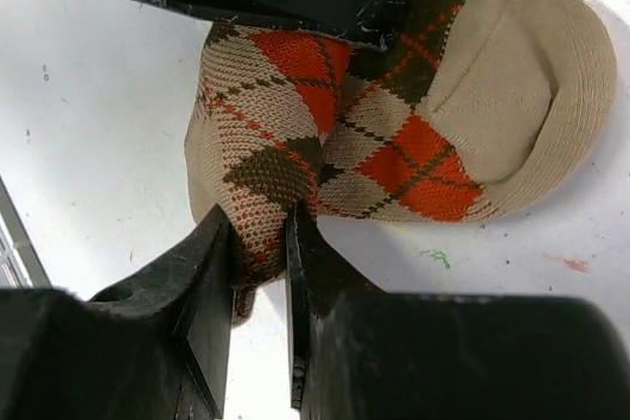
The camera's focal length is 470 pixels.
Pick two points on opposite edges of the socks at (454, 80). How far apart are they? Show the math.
Actual size ≈ 11.9 cm
Edge pixels: (189, 188), (600, 22)
Apparent size = sqrt((600 - 189)^2 + (188 - 22)^2) = 443 px
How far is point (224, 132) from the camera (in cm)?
12.3
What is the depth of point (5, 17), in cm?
27.4
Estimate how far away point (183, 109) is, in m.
0.208
